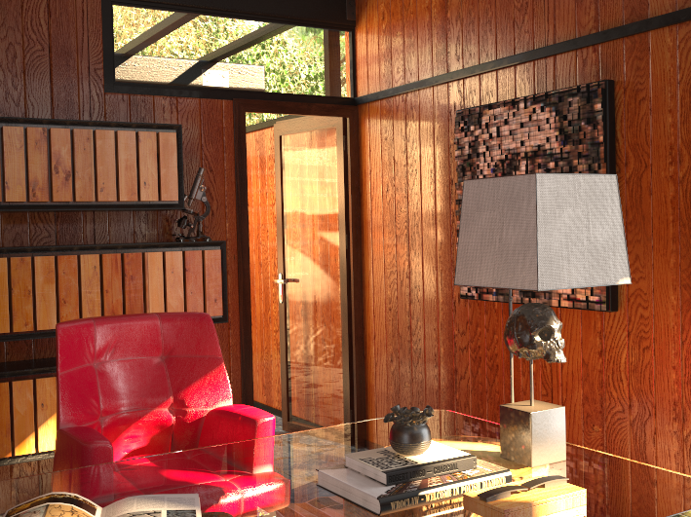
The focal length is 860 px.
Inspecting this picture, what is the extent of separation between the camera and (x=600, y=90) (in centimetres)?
319

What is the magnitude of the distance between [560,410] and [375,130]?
2.71 m

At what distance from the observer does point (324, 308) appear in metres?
5.05

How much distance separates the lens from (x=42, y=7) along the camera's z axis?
3.95 m

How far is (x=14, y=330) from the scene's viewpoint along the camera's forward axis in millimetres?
3614

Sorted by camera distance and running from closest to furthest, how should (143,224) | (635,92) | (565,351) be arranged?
1. (635,92)
2. (565,351)
3. (143,224)

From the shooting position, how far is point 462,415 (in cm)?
279

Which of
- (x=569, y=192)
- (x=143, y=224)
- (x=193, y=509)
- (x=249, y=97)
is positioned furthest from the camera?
(x=249, y=97)

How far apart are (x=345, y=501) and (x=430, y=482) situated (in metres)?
0.20

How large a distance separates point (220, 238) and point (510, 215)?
2550mm

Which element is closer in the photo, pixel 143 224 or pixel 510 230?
pixel 510 230

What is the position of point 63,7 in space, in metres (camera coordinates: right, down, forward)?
(-1.29, -1.16, 4.00)

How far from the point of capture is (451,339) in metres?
4.15

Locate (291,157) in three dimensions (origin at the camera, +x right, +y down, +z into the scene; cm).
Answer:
(-32, -61, 522)

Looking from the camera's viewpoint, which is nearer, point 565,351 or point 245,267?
point 565,351

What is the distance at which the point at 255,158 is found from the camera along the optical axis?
5987 mm

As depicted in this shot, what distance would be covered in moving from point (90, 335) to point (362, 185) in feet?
7.04

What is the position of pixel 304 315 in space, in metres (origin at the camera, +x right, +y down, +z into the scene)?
(-0.24, 0.34, 5.19)

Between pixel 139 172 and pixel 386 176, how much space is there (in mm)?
1342

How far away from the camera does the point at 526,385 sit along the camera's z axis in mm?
3710

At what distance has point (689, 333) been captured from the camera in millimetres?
2983

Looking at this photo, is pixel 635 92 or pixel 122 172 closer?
pixel 635 92

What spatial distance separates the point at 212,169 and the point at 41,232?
889 mm
